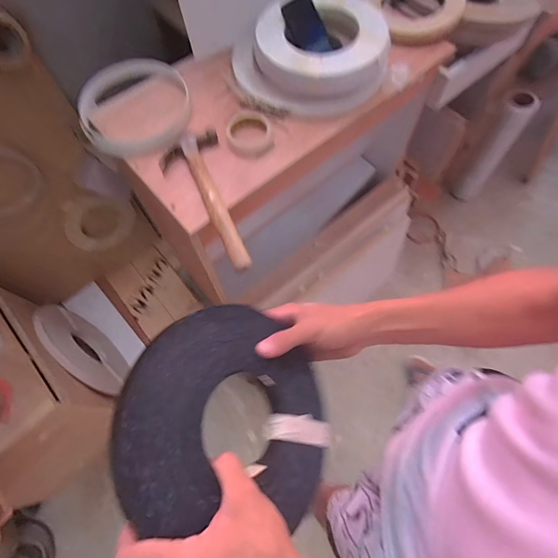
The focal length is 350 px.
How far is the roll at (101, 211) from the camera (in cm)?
131.8
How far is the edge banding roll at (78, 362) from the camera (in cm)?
121.0
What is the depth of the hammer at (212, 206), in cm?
65.2
